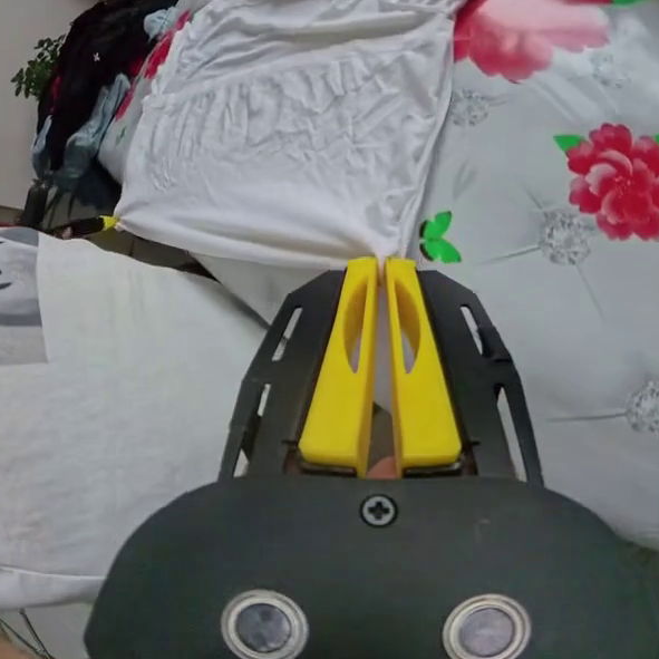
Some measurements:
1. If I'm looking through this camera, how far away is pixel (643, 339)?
roughly 15.1 cm
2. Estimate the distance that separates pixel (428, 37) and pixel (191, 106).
roughly 41.7 cm
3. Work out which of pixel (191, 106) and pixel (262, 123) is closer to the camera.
pixel (262, 123)
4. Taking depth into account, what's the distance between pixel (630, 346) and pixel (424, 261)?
roughly 17.5 cm
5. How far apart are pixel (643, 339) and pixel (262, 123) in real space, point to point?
roughly 44.8 cm
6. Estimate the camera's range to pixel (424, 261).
roughly 24.2 cm
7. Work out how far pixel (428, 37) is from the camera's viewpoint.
roughly 21.2 cm
